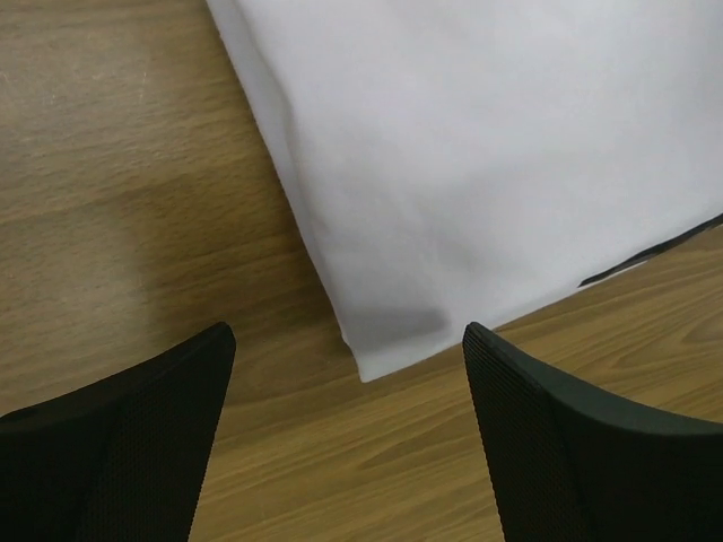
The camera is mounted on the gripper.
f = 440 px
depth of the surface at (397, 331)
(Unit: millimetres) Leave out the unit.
156
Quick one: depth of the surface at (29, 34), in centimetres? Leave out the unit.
11.3
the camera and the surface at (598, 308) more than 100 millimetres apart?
yep
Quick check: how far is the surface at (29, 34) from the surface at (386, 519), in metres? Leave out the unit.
0.244
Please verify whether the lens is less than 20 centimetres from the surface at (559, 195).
yep
